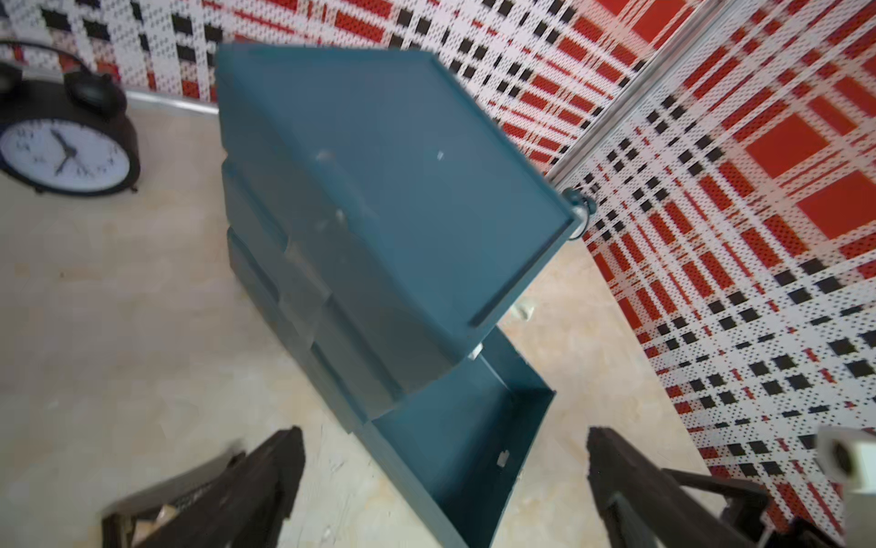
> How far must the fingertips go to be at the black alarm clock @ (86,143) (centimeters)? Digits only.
39
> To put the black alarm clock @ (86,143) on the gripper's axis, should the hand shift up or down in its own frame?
up
